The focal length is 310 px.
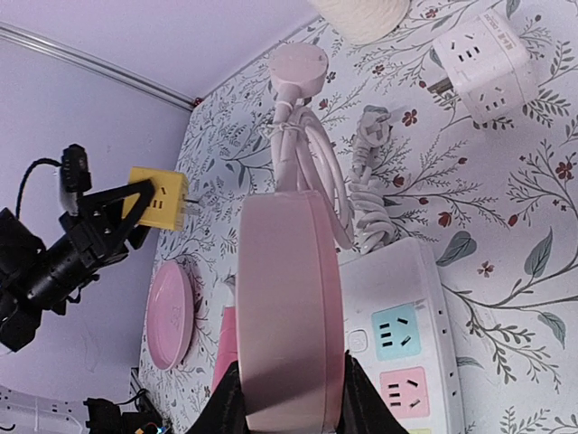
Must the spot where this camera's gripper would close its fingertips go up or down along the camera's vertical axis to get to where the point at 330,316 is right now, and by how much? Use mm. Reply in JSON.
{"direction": "up", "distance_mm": 26}

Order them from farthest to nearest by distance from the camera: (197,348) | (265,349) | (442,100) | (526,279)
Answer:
(197,348) > (442,100) > (526,279) > (265,349)

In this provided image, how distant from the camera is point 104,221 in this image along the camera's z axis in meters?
0.269

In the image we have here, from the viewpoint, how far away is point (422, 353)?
0.165 m

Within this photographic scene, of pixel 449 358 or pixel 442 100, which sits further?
pixel 442 100

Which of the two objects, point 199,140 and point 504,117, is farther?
point 199,140

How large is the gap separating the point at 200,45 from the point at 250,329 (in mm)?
642

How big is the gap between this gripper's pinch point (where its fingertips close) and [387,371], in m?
0.117

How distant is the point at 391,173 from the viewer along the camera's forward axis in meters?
0.255

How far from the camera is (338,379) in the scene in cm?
7.4

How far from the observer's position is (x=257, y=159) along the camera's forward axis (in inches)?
16.92

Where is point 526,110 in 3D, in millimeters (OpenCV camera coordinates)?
(173, -77, 171)

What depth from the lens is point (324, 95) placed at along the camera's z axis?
0.352 m

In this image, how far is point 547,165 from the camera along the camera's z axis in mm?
155

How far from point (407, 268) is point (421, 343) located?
4.9 centimetres

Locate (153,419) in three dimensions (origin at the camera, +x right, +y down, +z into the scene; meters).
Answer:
(-0.271, 0.401, 0.473)

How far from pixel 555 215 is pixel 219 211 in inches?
17.14

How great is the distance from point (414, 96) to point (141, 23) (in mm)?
556

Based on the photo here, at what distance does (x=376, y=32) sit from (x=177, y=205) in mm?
284

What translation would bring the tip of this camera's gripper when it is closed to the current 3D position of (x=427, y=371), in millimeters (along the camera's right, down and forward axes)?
(82, 42, 66)

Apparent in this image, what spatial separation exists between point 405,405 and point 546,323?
0.103m

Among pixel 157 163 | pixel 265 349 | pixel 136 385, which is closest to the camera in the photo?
pixel 265 349

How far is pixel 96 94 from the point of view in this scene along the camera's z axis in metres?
0.637

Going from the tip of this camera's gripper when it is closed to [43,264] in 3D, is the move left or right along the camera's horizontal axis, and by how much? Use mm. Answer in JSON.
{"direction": "left", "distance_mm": 272}

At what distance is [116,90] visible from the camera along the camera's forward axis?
671 mm

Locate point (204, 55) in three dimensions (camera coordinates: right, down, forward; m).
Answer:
(-0.188, -0.348, 0.593)

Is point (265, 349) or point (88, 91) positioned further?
point (88, 91)
